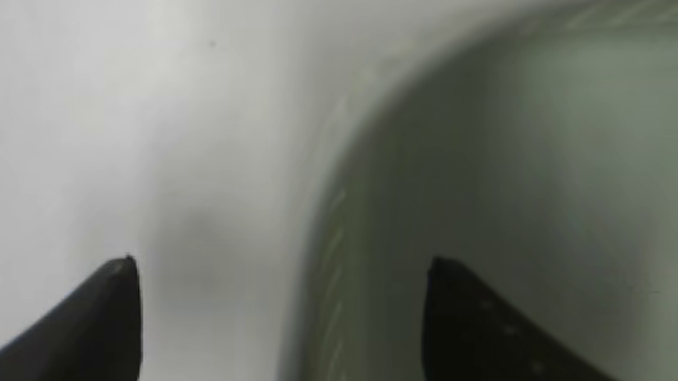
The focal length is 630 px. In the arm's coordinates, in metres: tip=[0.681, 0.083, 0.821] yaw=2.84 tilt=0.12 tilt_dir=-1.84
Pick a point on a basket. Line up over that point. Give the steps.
Basket: pixel (473, 197)
Going straight down, the gripper lands at: (282, 214)
Error right in the image ≈ 0.050 m
Error up in the image ≈ 0.007 m
Image right, in the arm's axes = (cos(yaw), sin(yaw)) = (cos(2.84), sin(2.84)) = (-0.955, 0.297)
Image up, in the arm's axes = (-sin(yaw), cos(yaw)) = (-0.297, -0.955)
Move = error right × image right + error up × image up = 0.050 × (-0.955, 0.297) + 0.007 × (-0.297, -0.955) = (-0.050, 0.008) m
New position = tip + move = (0.681, 0.083) + (-0.050, 0.008) = (0.631, 0.091) m
Length of the move = √((-0.050)² + 0.008²) = 0.051 m
Lined up already (within 0.02 m)? 0.051 ≥ 0.02, so no
